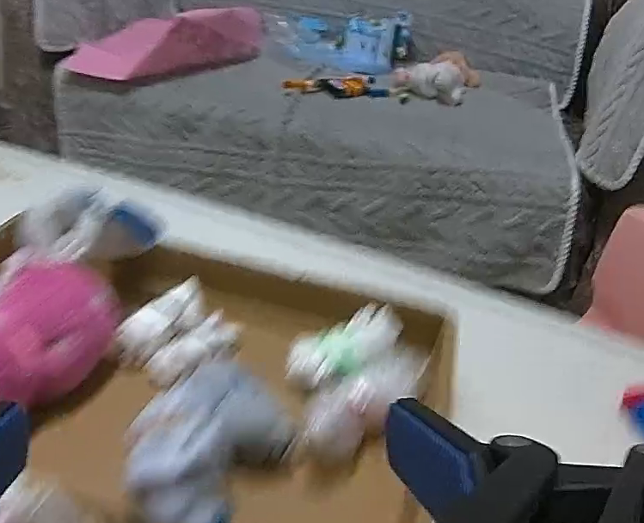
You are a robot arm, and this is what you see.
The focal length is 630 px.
Going straight from the surface at 223,410 to the surface at 168,340 covers 0.104 metres.
Going straight from the surface at 498,344 to the surface at 91,128 covers 1.148 metres.
Going straight from the surface at 472,184 to the surface at 573,130 covers 0.392 metres.
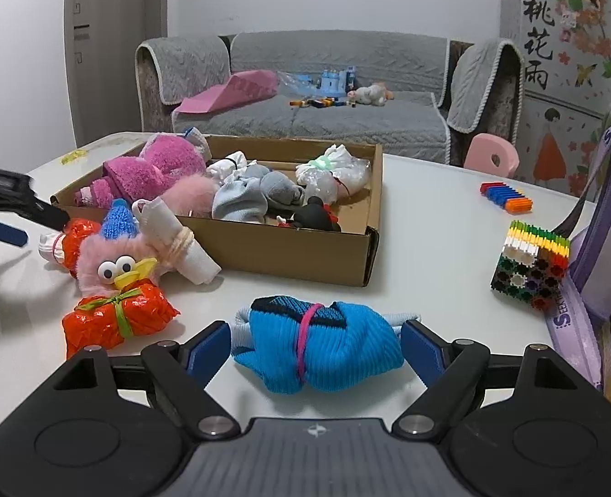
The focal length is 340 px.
Going straight from the surface at 465,136 to the surface at 589,346 covers 0.984 metres.
Going straight from the surface at 432,270 to the surface at 425,347 covers 0.171 metres.
Going straight from the surface at 48,144 to the surface at 214,69 covers 0.942 metres.
